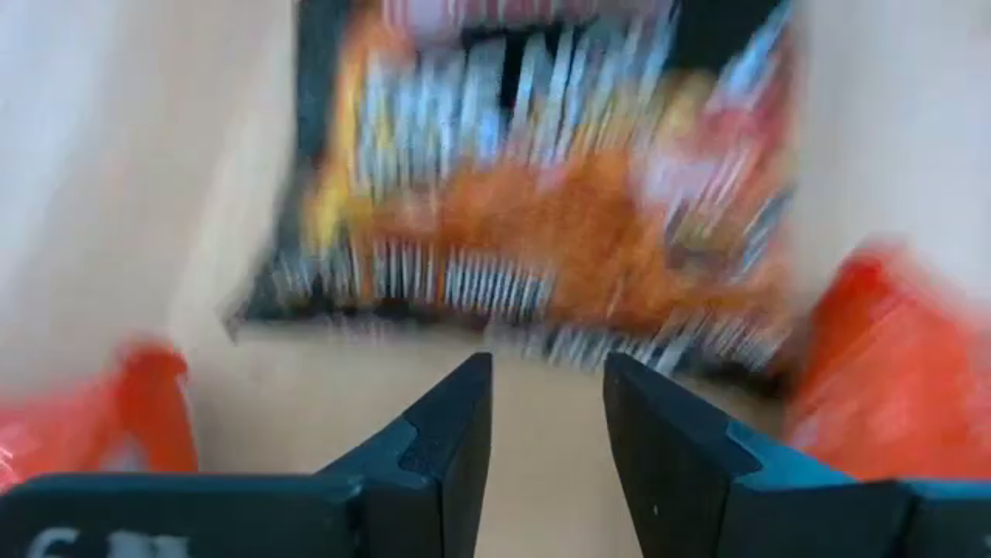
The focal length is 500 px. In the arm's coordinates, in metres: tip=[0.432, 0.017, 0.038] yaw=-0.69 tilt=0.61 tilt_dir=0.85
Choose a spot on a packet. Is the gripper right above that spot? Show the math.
Packet: pixel (541, 171)
Spot straight below the gripper: (532, 382)
Offset right in the picture ≈ 0.000 m
Offset up in the picture ≈ 0.048 m
Picture right, in the arm's axes = (cos(yaw), sin(yaw)) = (cos(-0.69), sin(-0.69)) = (0.771, -0.637)
Picture up, in the arm's axes = (-sin(yaw), cos(yaw)) = (0.637, 0.771)
Move = offset right × picture right + offset up × picture up = 0.000 × (0.771, -0.637) + 0.048 × (0.637, 0.771) = (0.031, 0.037) m
New position = tip + move = (0.432, 0.017) + (0.031, 0.037) = (0.463, 0.054) m
Length of the move = √(0.031² + 0.037²) = 0.048 m
Lined up (within 0.02 m)? 0.048 ≥ 0.02, so no
